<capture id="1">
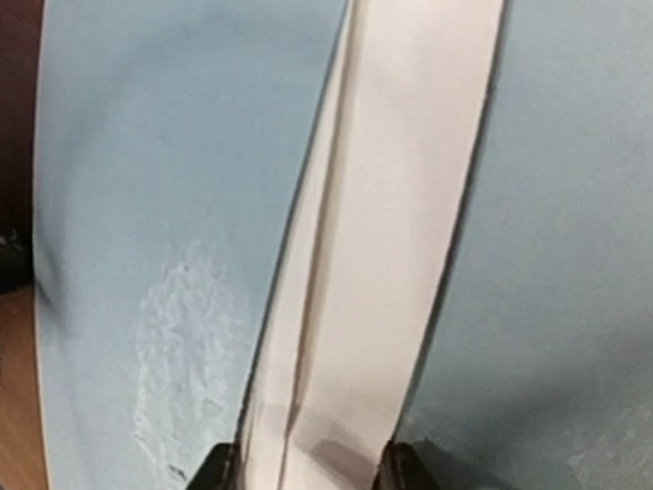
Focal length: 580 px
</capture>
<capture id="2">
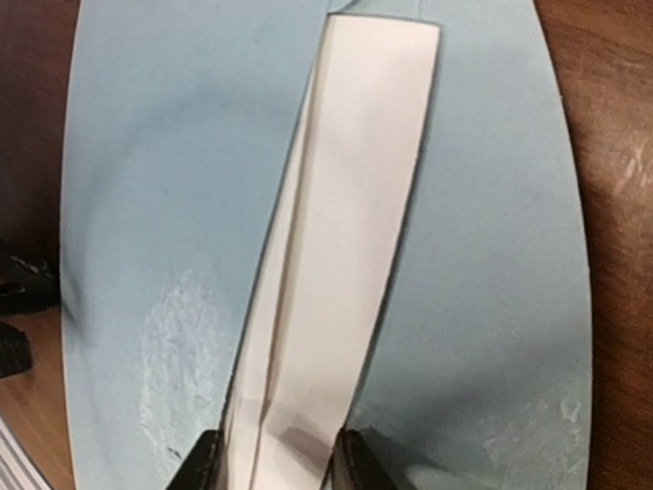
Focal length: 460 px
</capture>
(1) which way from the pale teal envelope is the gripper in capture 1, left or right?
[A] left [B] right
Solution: [B]
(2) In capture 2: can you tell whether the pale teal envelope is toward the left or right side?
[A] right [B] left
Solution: [B]
